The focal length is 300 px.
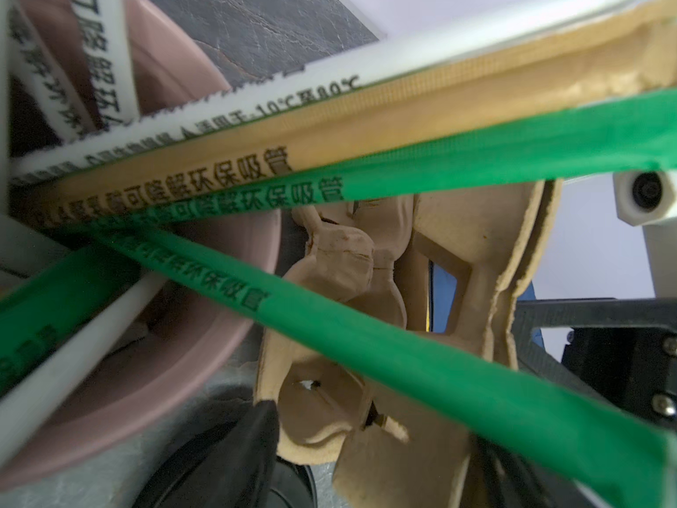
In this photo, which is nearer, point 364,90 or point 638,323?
point 364,90

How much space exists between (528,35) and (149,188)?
0.092 metres

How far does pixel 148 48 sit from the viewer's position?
3.17 inches

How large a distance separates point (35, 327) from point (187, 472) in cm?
10.5

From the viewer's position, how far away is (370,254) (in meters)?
0.197

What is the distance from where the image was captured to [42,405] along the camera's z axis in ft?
0.194

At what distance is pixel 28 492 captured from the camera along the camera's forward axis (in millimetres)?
135

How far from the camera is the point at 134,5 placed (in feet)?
0.235

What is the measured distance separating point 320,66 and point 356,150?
17 mm

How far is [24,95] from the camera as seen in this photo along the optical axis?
0.083 m

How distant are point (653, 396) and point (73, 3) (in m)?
0.208

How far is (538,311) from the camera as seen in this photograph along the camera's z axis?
120 millimetres

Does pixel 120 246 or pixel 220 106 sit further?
pixel 120 246

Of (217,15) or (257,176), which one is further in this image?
(217,15)

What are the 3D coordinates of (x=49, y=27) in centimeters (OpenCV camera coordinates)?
(-6.6, -4.9, 7.5)

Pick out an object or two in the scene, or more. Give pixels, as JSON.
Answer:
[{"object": "carrier", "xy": [446, 243]}, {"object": "green straw", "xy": [469, 376]}]

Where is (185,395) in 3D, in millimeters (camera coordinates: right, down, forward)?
(-33, 29, 70)

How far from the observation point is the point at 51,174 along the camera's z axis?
0.092 m
